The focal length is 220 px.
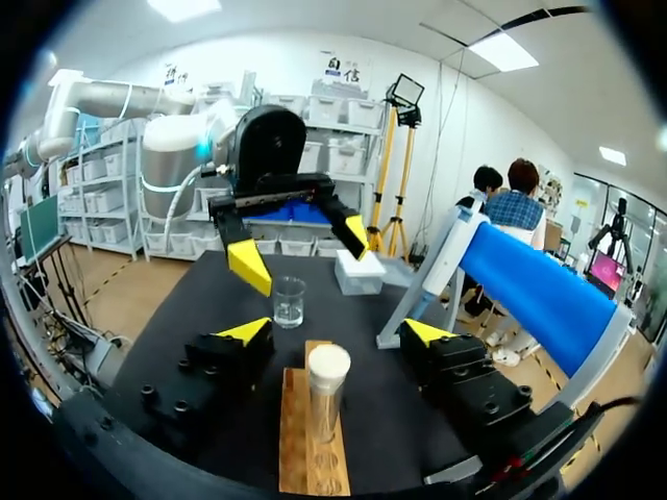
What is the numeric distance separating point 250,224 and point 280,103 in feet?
3.923

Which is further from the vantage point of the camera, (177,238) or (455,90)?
(455,90)

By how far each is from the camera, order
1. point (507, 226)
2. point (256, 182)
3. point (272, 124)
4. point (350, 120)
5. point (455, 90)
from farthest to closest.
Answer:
point (455, 90) > point (350, 120) > point (507, 226) > point (256, 182) > point (272, 124)

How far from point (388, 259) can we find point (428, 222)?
217.4cm

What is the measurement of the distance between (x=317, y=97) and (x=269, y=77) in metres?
0.819

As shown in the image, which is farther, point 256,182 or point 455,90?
point 455,90

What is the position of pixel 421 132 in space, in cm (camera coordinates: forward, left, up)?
(216.5, -95.7, 127.7)

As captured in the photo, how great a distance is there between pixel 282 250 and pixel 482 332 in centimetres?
173.6

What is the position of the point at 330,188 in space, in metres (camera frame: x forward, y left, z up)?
(0.235, 0.008, 0.061)

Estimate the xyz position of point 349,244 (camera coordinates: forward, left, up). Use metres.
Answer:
(0.204, -0.011, 0.000)

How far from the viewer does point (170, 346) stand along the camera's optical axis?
0.280m

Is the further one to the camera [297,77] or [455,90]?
[455,90]

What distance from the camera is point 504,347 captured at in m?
1.234

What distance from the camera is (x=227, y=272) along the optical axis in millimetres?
550

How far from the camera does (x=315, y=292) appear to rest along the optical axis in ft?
1.734

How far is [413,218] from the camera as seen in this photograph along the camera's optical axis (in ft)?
8.267

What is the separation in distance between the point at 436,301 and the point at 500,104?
11.279 ft

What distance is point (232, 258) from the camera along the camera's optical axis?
143 millimetres

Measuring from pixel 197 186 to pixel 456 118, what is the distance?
3152mm

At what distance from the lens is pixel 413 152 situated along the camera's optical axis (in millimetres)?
2244

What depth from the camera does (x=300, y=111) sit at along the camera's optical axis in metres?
1.591

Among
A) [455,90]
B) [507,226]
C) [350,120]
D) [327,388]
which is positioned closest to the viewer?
[327,388]

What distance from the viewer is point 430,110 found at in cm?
206.9
